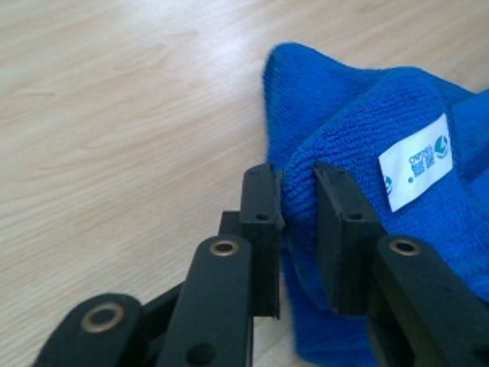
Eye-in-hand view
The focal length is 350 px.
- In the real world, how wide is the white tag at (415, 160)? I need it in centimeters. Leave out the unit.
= 2.1
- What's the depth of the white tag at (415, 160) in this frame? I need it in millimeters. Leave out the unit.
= 131
